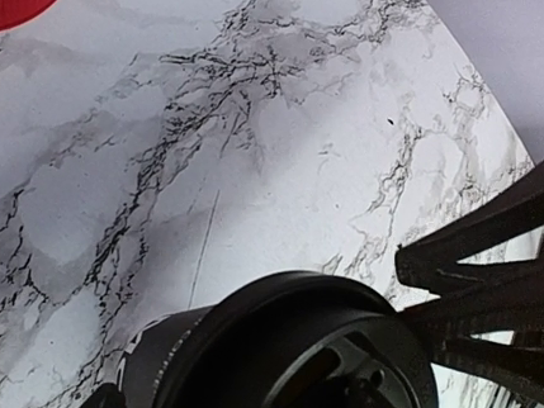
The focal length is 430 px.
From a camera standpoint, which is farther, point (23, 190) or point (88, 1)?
point (88, 1)

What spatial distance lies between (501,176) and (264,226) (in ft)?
0.945

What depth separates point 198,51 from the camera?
0.774ft

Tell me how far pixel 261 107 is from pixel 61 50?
4.70 inches

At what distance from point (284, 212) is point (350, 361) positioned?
15.7 centimetres

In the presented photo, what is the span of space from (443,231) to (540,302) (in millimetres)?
45

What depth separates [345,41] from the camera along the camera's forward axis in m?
0.306

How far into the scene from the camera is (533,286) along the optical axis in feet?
0.302

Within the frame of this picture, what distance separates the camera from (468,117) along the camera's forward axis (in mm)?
381

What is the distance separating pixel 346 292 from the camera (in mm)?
106

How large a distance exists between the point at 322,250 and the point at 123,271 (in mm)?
117

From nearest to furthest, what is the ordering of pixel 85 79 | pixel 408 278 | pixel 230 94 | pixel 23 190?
pixel 408 278
pixel 23 190
pixel 85 79
pixel 230 94

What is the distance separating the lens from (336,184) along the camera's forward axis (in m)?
0.269

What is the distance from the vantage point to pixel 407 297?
0.284 metres

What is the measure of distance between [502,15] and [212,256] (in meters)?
0.414

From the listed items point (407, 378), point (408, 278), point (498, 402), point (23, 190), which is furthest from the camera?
point (498, 402)

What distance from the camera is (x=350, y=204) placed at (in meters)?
0.272

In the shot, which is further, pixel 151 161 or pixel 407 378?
pixel 151 161

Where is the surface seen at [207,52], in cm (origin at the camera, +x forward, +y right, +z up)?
(23.9, -3.7, 8.9)

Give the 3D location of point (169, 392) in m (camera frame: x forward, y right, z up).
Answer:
(0.083, -0.021, -0.040)

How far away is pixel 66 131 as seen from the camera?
0.187 metres

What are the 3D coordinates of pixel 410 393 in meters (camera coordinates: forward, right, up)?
(0.100, 0.036, -0.049)

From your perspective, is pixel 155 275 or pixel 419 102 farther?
pixel 419 102
